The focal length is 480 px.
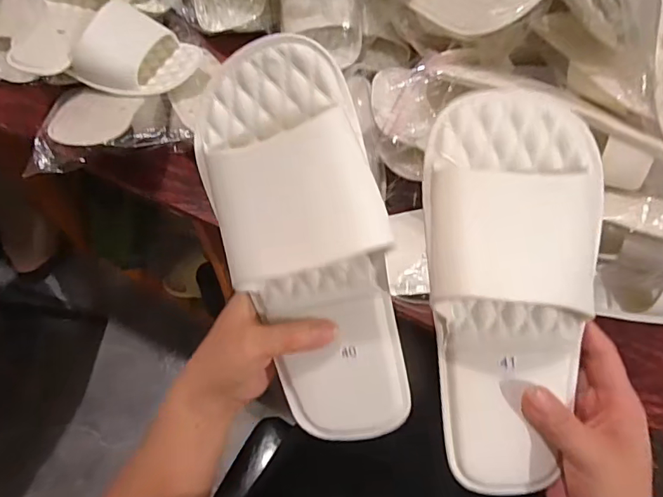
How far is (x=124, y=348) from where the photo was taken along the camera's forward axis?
3.867ft

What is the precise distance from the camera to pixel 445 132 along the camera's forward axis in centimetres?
32.5

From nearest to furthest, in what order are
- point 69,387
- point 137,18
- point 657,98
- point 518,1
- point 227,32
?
1. point 657,98
2. point 518,1
3. point 137,18
4. point 227,32
5. point 69,387

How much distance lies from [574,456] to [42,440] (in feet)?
3.763

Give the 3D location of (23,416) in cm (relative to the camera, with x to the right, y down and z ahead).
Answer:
(-73.5, 40.1, 112.1)

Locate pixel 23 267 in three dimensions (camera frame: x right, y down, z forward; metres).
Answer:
(-0.745, 0.047, 1.137)

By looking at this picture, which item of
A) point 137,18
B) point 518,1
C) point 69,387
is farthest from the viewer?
point 69,387

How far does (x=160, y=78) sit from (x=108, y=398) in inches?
35.49

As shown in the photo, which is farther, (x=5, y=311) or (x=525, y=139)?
(x=5, y=311)

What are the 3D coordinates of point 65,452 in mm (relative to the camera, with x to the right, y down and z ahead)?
(-607, 466, 1075)

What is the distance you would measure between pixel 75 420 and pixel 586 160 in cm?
118.4

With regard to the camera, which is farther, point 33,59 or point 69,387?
point 69,387

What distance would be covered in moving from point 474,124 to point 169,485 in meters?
0.327

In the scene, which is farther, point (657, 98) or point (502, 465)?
point (657, 98)

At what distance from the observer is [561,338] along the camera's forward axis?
1.087 feet

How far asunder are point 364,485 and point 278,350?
0.261 metres

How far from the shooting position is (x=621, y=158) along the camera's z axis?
16.78 inches

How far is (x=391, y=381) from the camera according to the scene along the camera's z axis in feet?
1.099

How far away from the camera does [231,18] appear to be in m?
0.629

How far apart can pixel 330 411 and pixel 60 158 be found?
0.369m

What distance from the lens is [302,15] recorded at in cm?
59.7

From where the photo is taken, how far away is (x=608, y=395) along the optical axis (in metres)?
0.331

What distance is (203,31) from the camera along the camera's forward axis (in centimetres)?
62.9
